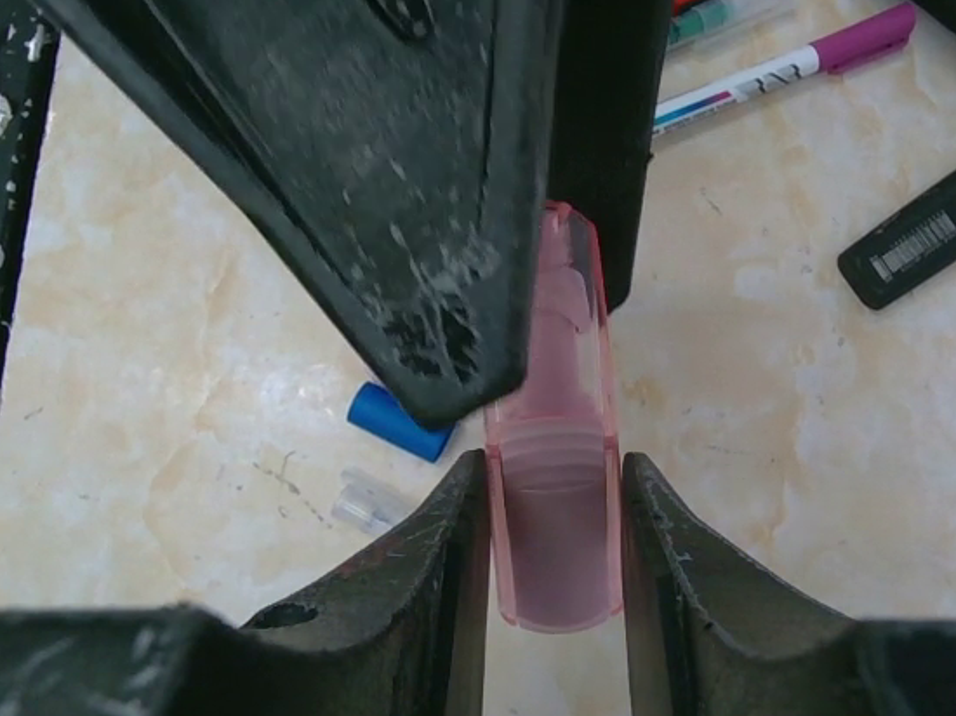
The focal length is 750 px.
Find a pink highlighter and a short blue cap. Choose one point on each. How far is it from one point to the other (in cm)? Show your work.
Pink highlighter: pixel (551, 426), depth ≈ 13.4 cm
Short blue cap: pixel (378, 414), depth ≈ 23.3 cm
Difference in the image plane ≈ 5.8 cm
Depth difference = 23.3 - 13.4 = 9.9 cm
Straight-line distance = √(difference in the image plane² + depth difference²) = √(5.8² + 9.9²) = 11.5 cm
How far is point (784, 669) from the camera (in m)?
0.04
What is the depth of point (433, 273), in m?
0.07
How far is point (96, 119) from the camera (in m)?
0.25
